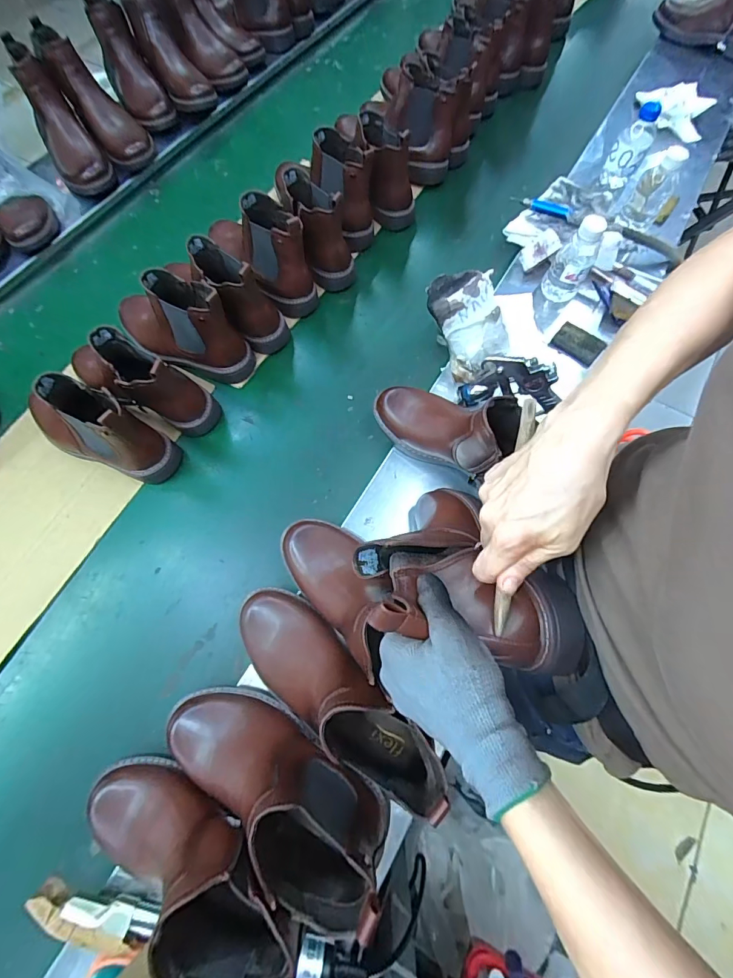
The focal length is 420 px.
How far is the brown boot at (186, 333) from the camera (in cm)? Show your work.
Edges: (121, 302), (254, 369)
Actual size ≈ 22.9 cm
Apparent size = √((254 − 121)² + (369 − 302)²) = 149 px
Distance from the camera = focal length × actual size / apparent size = 420 × 22.9 / 149 = 64.6 cm
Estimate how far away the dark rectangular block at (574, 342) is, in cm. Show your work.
Edges: (557, 331), (598, 356)
Actual size ≈ 7.5 cm
Apparent size = √((598 − 557)² + (356 − 331)²) = 48 px
Distance from the camera = focal length × actual size / apparent size = 420 × 7.5 / 48 = 65.6 cm
